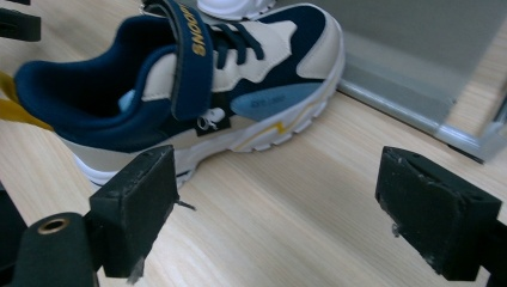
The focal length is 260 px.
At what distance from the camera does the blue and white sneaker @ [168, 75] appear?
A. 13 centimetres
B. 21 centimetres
A
